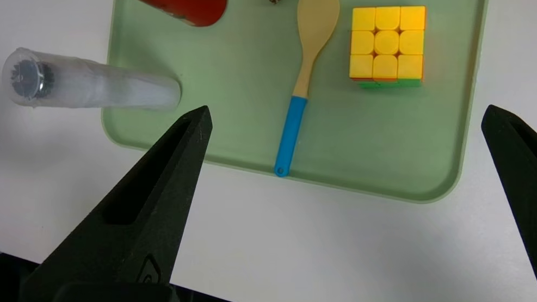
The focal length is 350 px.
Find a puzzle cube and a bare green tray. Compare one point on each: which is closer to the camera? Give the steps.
Puzzle cube: at (388, 27), depth ≈ 26.9 cm
Bare green tray: at (381, 140), depth ≈ 32.5 cm
Compare the depths: 26.9 < 32.5
Answer: puzzle cube
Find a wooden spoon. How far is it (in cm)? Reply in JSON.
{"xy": [318, 2], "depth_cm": 32.9}
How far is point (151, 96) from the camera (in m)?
0.335
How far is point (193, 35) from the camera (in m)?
0.375
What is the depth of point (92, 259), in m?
0.065
